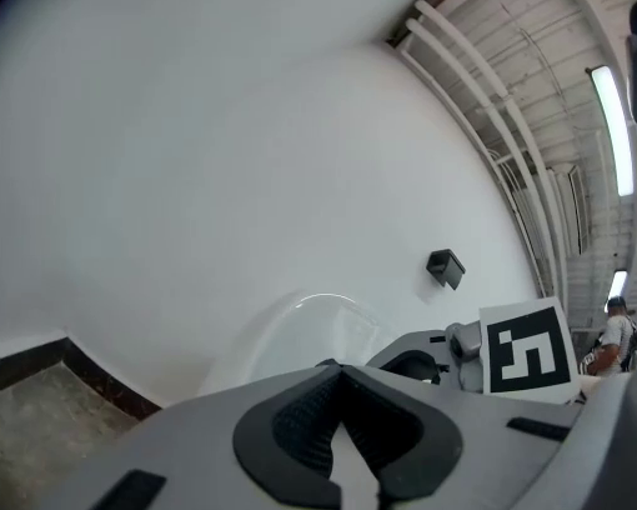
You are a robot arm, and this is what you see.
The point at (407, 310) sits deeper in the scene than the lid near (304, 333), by 42.2cm.
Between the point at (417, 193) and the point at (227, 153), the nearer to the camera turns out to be the point at (227, 153).
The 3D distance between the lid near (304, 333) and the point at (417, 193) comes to 88.9cm.
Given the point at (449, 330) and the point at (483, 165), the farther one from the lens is the point at (483, 165).
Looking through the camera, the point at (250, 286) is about 51.8cm away.
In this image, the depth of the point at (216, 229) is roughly 51.5cm.
